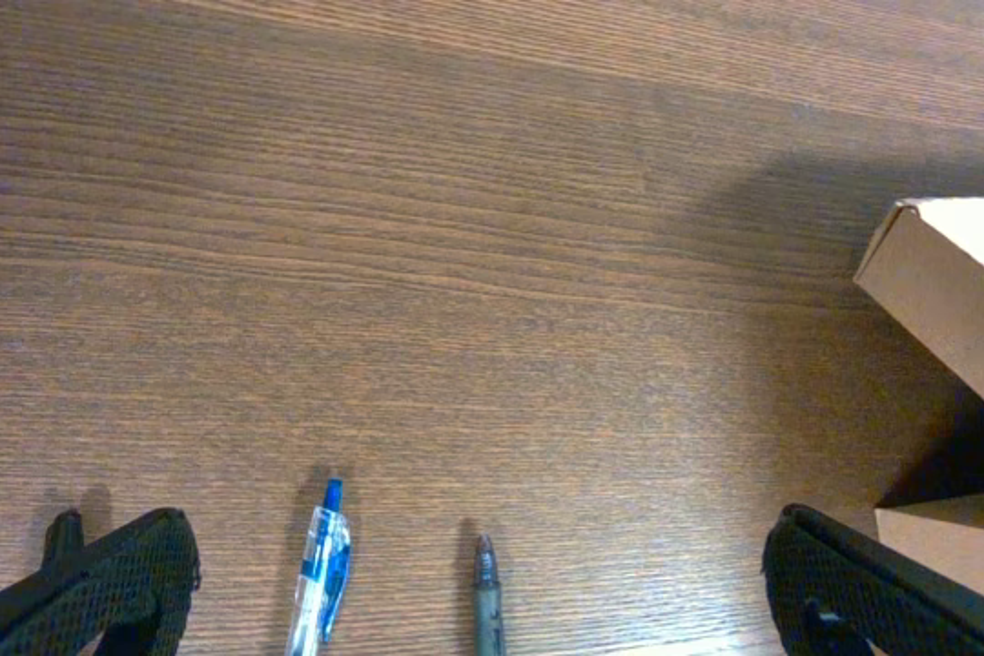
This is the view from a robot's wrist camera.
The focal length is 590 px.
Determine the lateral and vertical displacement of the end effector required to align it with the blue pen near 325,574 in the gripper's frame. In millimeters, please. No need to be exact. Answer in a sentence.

The gripper should go 56 mm to the left and 93 mm down.

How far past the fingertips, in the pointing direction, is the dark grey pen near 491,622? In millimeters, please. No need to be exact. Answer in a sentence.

Ignoring sideways offset, the dark grey pen near 491,622 is ahead of the fingertips along the gripper's axis by 75 mm.

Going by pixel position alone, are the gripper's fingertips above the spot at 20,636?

Yes.

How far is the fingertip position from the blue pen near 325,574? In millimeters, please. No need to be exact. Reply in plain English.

Straight-line range from the fingertips to the blue pen near 325,574: 131 mm.

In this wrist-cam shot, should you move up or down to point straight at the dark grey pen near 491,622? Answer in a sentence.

In the gripper's camera frame, the direction toward the dark grey pen near 491,622 is down.

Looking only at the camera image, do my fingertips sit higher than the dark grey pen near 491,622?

Yes.

